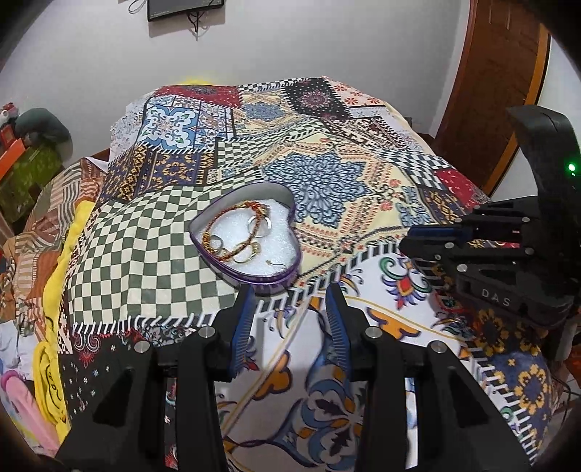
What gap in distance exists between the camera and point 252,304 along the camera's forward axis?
0.360 feet

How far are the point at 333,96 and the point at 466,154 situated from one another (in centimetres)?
157.9

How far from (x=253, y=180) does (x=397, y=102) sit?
1.803 metres

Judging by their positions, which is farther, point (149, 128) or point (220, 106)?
point (220, 106)

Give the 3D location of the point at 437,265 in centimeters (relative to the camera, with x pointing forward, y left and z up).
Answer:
(15.8, -12.3, -2.7)

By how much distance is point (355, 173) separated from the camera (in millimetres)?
259

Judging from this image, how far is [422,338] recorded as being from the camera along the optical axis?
120 mm

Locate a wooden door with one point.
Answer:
(508, 73)

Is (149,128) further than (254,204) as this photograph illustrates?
Yes

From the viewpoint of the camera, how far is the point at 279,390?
125 millimetres

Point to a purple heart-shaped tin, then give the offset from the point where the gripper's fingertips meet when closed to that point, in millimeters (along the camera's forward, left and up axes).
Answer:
(269, 281), offset (33, 16, -1)

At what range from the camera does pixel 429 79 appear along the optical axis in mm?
1279

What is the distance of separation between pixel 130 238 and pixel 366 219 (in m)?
0.241

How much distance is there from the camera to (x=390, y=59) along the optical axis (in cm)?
111.6

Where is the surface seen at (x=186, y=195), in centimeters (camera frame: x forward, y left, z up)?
(26.6, 13.7, 5.1)

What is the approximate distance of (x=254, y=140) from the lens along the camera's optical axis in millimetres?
413

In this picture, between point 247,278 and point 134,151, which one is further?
point 134,151

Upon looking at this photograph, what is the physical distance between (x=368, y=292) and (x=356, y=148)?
21.3cm

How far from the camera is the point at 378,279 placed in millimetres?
150
